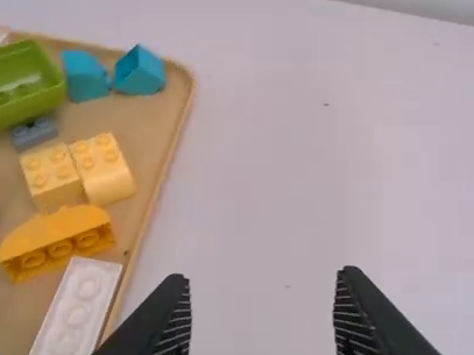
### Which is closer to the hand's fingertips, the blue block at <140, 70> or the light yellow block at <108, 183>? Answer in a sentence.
Closer one's the light yellow block.

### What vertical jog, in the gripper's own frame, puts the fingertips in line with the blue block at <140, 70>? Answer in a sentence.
For the arm to point straight at the blue block at <140, 70>, its up/down shift in gripper coordinates is 4.9 cm down.

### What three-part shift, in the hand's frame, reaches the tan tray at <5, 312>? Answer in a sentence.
That's 15.2 cm to the left, 14.0 cm down and 12.1 cm forward.

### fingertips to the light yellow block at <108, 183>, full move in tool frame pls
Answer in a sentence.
The fingertips will meet the light yellow block at <108, 183> after a gripper-frame move of 10.7 cm to the left, 9.9 cm down and 19.6 cm forward.

